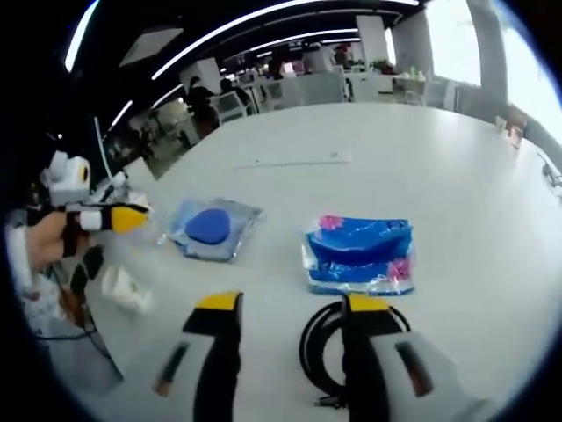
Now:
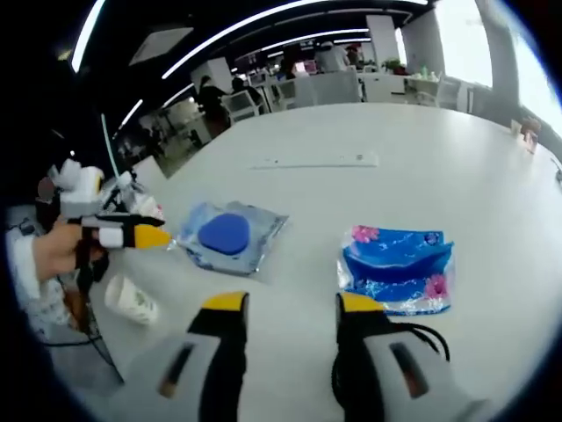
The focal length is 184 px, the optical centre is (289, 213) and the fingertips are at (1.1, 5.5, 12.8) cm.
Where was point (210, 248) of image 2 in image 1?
[195, 239]
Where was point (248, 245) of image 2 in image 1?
[229, 236]
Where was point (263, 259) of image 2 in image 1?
[240, 246]
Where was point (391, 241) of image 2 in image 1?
[355, 228]
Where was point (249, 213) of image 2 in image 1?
[230, 207]
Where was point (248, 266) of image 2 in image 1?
[228, 253]
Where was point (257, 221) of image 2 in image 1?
[237, 215]
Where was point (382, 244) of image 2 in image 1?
[346, 231]
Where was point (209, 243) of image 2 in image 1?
[195, 235]
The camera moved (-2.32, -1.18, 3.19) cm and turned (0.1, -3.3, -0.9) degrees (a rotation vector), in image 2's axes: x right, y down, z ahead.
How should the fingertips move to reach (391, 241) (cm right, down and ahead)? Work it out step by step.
Same point in image 1: (355, 228)
Lens distortion: too large to triangulate
Depth by eye: about 20.4 cm
Right of the camera: about 12.8 cm
Down from the camera: about 3.5 cm
Offset = (right, down, depth) - fingertips = (12.8, 3.5, 20.4) - (1.1, 5.5, 12.8) = (11.7, -2.0, 7.6) cm
Between the fingers? no
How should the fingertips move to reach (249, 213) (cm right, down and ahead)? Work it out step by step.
Same point in image 1: (230, 207)
Lens distortion: small
Corrected for the turn = (230, 207) rotated by (-0.1, 3.3, 0.9) degrees = (242, 207)
Parallax in x = 242 - 249 = -7 px, too small to triangulate
Depth by eye: about 30.7 cm
Right of the camera = (x - centre x) * depth / focal length = (249 - 289) * 30.7 / 184 = -6.7 cm
Down from the camera = (y - centre y) * depth / focal length = (213 - 213) * 30.7 / 184 = 0.0 cm
Offset = (right, down, depth) - fingertips = (-6.7, 0.0, 30.7) - (1.1, 5.5, 12.8) = (-7.8, -5.5, 17.9) cm
Between the fingers? no
